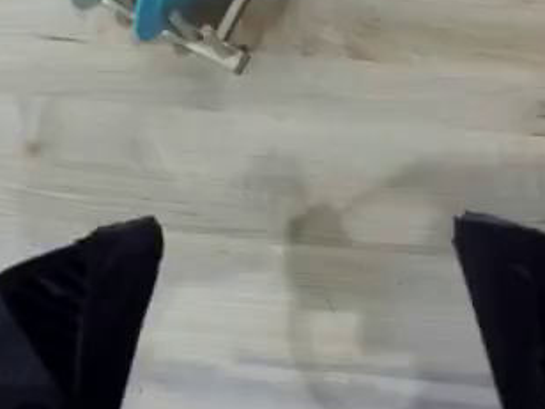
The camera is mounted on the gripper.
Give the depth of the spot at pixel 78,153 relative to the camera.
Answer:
About 48.9 cm.
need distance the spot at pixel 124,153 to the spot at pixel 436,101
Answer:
About 23.2 cm apart.
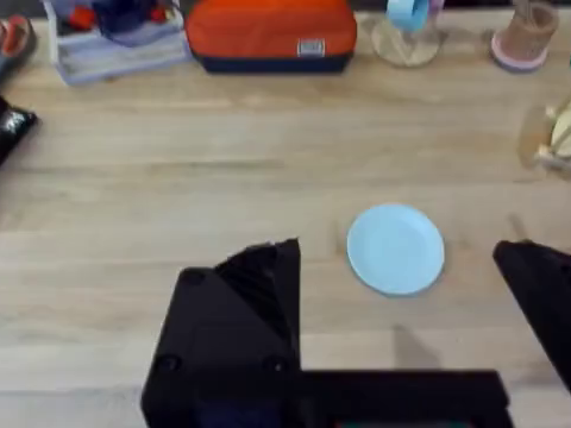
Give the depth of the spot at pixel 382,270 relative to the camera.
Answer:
About 50.0 cm.
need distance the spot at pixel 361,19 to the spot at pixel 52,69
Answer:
About 46.9 cm apart.
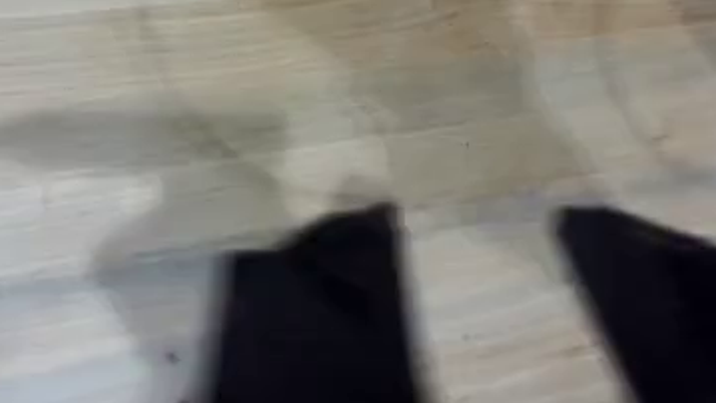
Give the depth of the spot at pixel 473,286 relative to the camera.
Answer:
About 47.0 cm.
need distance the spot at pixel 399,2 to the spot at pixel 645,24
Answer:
About 17.6 cm apart.
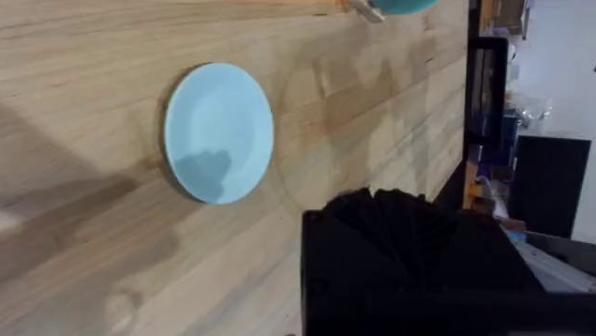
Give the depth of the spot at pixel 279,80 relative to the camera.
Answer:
About 34.3 cm.
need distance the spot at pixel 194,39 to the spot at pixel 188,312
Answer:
About 21.7 cm apart.
